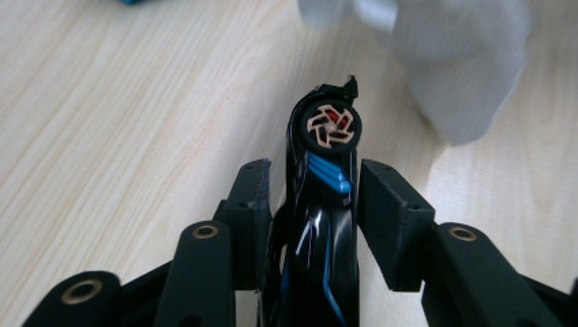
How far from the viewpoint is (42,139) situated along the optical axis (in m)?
0.194

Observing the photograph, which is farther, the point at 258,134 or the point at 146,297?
the point at 258,134

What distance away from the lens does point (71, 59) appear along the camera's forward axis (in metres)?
0.217

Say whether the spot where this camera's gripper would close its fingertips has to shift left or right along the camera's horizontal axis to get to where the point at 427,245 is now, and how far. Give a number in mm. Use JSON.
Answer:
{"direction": "right", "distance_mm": 24}

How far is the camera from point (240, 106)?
0.617ft

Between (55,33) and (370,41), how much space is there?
9.40 inches

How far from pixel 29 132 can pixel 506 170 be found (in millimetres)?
295

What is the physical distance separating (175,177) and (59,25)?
0.172 m

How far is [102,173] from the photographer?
181mm

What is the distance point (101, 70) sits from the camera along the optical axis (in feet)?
0.690

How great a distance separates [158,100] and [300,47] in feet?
0.333

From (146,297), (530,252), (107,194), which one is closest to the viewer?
(146,297)

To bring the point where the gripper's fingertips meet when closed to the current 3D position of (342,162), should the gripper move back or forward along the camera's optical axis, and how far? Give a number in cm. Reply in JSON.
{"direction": "back", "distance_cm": 3.2}

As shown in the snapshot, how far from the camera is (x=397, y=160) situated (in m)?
0.166

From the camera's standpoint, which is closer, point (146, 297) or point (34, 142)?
point (146, 297)

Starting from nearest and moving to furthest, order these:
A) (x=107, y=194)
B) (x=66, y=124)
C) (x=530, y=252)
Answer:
(x=530, y=252) → (x=107, y=194) → (x=66, y=124)

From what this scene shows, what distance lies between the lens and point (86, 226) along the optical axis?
0.555 feet

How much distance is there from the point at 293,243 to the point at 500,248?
0.408 feet

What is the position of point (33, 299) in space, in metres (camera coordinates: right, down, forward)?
(-0.137, 0.073, 0.158)

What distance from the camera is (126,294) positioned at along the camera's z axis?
0.202 ft

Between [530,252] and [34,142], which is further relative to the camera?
[34,142]

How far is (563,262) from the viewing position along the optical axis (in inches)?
5.51

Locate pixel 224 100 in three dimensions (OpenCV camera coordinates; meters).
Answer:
(-0.042, -0.041, 0.191)

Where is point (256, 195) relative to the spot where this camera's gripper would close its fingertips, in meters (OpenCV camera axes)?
(-0.018, 0.001, -0.035)

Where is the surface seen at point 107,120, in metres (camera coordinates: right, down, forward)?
(-0.120, -0.029, 0.194)

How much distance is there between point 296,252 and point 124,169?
147mm

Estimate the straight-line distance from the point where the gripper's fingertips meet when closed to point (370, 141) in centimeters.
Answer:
7.2
